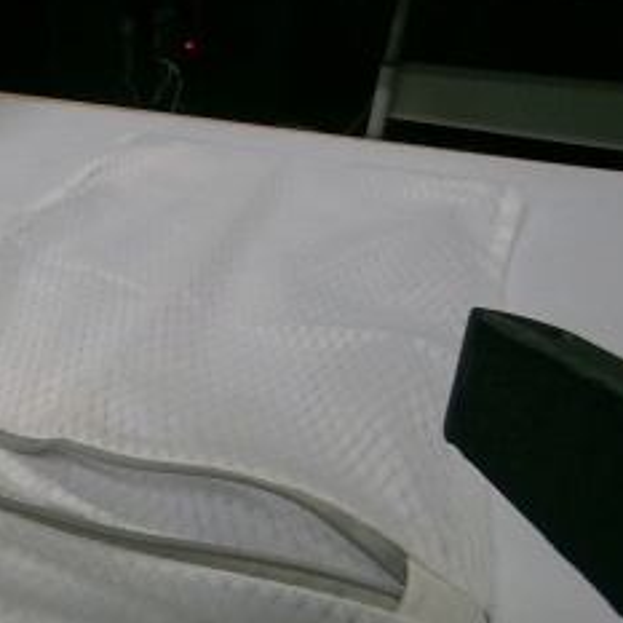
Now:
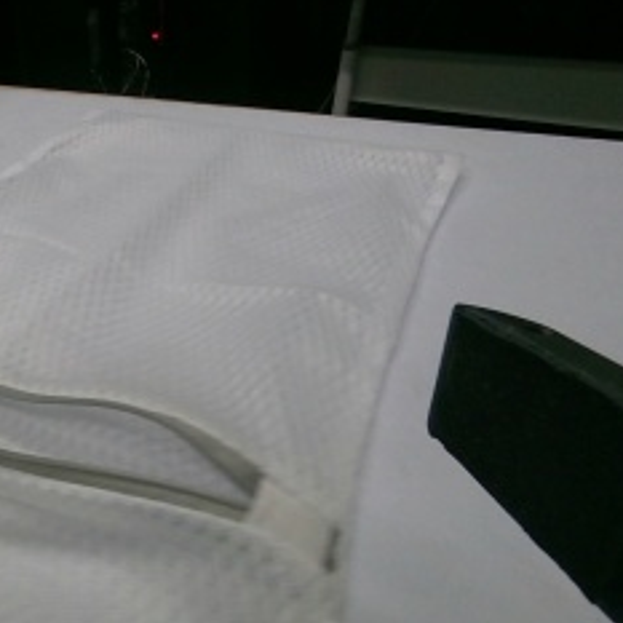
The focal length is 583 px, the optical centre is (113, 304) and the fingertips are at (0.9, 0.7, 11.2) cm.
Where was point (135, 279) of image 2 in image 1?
[207, 319]
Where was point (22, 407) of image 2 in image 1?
[117, 473]
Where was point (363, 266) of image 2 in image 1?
[450, 307]
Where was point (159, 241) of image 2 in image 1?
[221, 277]
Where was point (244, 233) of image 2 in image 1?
[308, 269]
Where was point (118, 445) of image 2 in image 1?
[237, 519]
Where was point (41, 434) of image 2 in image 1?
[146, 506]
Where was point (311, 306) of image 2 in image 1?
[409, 353]
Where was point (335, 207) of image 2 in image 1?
[398, 242]
